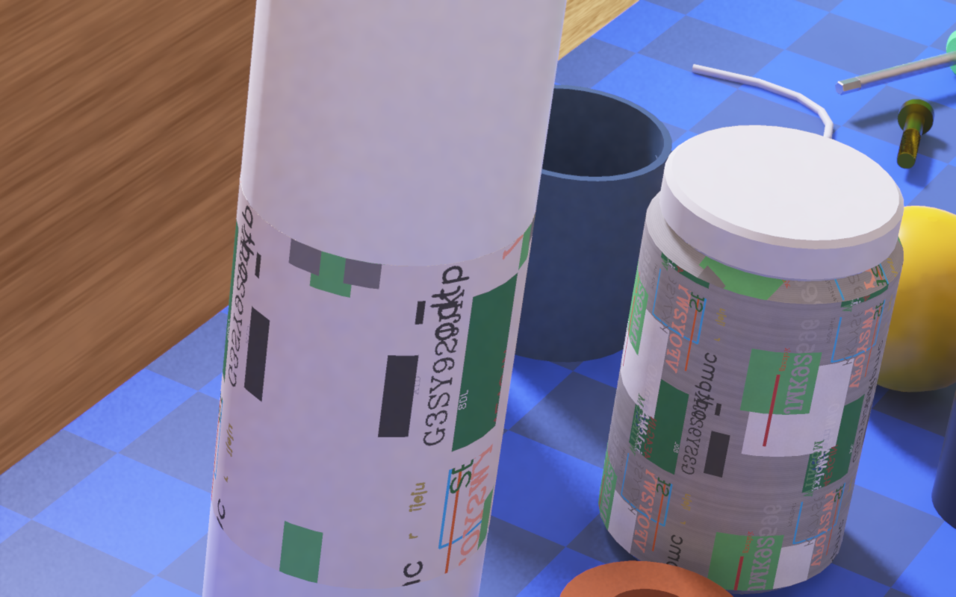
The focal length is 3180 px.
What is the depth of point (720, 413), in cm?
101.1
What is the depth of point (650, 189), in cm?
114.0
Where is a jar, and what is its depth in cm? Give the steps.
Position in the image: (752, 356)
Endpoints: (700, 575), (798, 130)
Apparent span = sqrt((798 - 700)^2 + (575 - 130)^2) = 456 px
Real span ≈ 14.9 cm
Distance = focal length * real span / apparent span = 3180 * 14.9 / 456 = 103.9 cm
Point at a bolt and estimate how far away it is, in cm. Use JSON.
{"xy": [913, 128], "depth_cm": 133.0}
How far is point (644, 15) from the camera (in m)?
1.418
